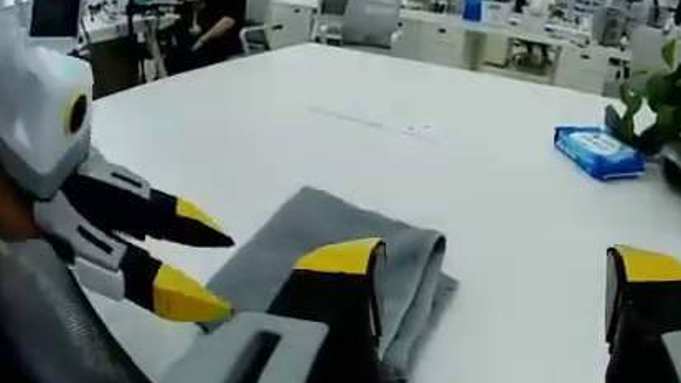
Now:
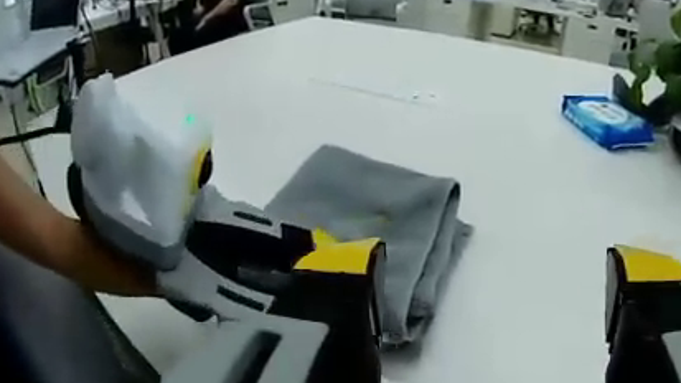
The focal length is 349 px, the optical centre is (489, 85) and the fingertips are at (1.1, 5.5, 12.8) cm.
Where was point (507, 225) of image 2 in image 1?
[496, 264]
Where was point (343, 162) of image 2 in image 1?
[324, 207]
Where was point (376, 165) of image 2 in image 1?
[358, 213]
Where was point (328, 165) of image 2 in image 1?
[308, 210]
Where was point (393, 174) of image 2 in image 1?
[375, 223]
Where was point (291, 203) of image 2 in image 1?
[267, 248]
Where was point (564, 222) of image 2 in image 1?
[555, 253]
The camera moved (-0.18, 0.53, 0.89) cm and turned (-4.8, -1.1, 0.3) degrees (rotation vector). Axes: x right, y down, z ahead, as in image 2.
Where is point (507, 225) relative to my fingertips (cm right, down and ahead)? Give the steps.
In image 1: (496, 264)
Lens distortion: too large to triangulate
Estimated depth ≈ 34.6 cm
Right of the camera ≈ 1.8 cm
Down from the camera ≈ 14.8 cm
Offset = (right, down, depth) - fingertips = (1.8, 14.8, 34.6) - (1.1, 5.5, 12.8) = (0.7, 9.3, 21.8) cm
If I closed now, would that point be between the fingertips? no
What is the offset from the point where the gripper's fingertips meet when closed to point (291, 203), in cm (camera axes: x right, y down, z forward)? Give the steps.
In image 1: (267, 248)
Lens distortion: too large to triangulate
Estimated depth ≈ 27.9 cm
Right of the camera ≈ -18.9 cm
Down from the camera ≈ 11.3 cm
Offset = (right, down, depth) - fingertips = (-18.9, 11.3, 27.9) - (1.1, 5.5, 12.8) = (-20.0, 5.8, 15.1) cm
If I closed now, would that point be between the fingertips? no
